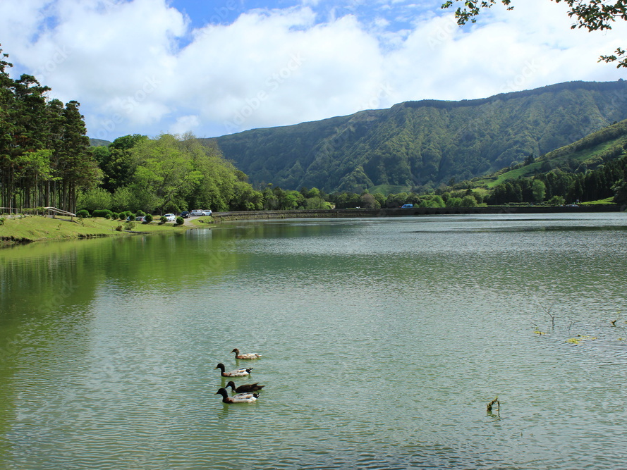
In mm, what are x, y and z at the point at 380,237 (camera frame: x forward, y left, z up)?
(71780, -9285, -401)

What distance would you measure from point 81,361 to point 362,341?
351 inches

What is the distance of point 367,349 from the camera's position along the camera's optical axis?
649 inches

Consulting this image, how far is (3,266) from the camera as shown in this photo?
3774 cm

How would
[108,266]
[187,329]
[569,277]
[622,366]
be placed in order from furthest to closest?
[108,266] > [569,277] > [187,329] > [622,366]

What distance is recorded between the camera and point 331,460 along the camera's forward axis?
374 inches

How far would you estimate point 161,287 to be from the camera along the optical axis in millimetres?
29148

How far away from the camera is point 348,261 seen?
41.5 m

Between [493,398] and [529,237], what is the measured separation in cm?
5877

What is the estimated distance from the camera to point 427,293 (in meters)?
26.2

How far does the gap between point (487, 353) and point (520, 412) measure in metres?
4.50

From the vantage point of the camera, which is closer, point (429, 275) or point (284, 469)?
point (284, 469)

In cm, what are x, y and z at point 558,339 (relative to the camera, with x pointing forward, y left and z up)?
(1708, -805, -345)

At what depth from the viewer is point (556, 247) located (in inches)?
1950

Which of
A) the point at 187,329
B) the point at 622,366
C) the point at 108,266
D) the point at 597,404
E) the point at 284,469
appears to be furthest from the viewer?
the point at 108,266

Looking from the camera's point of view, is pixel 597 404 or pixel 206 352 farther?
pixel 206 352

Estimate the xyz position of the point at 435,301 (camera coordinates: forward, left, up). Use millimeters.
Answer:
(24123, -5674, -3088)

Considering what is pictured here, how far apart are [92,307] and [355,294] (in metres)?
12.6

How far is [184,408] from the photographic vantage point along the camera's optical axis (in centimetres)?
1200

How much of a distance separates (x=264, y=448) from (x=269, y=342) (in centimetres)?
743

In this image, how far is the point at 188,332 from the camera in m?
19.1

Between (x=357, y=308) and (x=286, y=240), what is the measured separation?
45601 mm

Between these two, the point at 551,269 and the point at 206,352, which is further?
the point at 551,269
